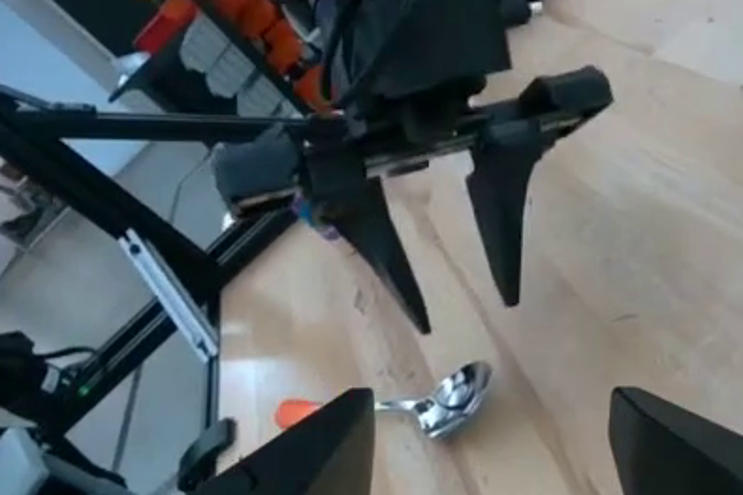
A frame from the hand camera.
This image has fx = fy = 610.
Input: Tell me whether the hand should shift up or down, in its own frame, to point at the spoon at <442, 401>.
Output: down
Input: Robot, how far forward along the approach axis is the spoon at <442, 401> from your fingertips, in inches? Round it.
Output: roughly 7 inches
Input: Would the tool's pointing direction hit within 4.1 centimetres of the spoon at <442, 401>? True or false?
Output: false
